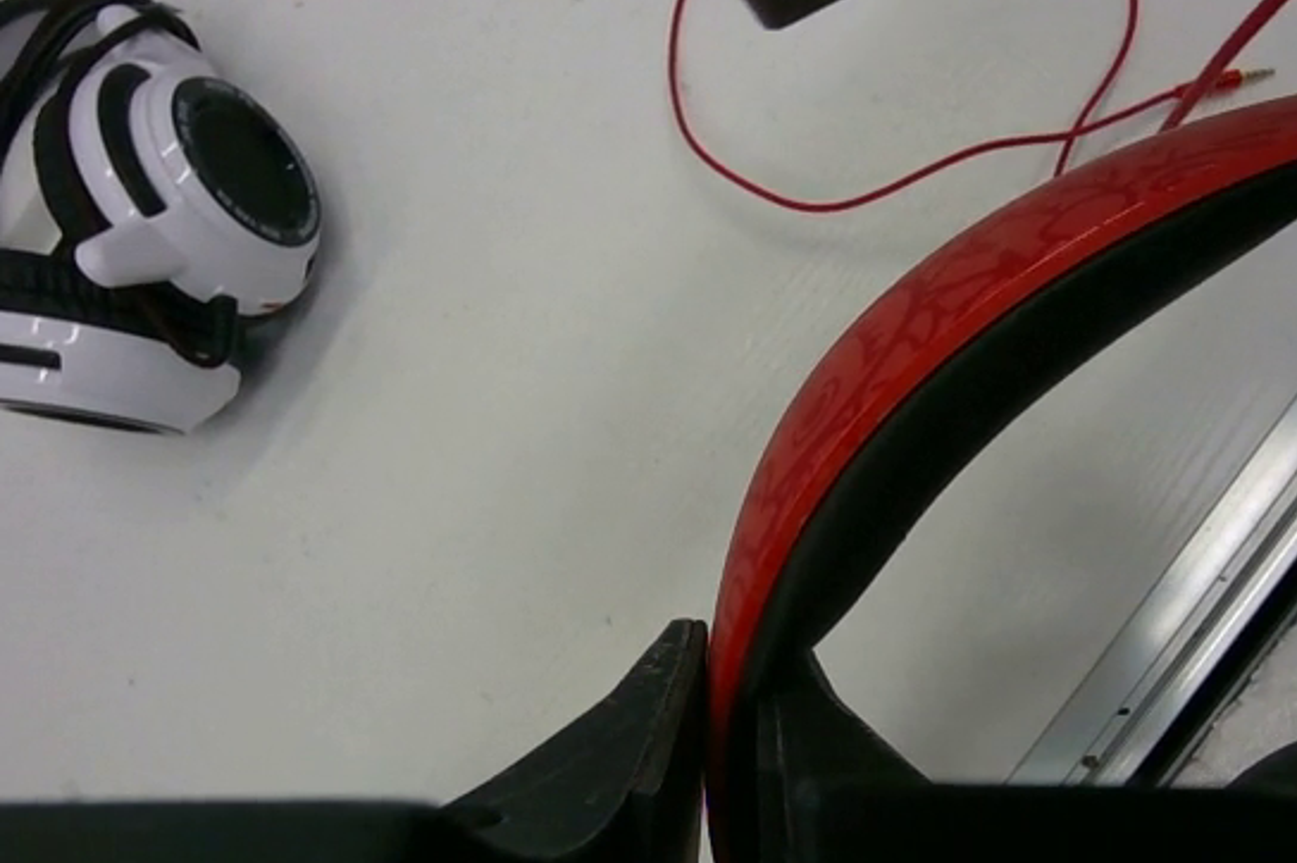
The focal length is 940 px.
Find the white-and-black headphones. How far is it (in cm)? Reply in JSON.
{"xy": [177, 191], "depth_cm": 32.0}
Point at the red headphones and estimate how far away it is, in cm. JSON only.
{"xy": [1093, 251], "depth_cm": 9.5}
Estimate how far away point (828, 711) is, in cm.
10.3
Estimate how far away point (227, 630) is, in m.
0.40
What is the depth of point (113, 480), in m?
0.41
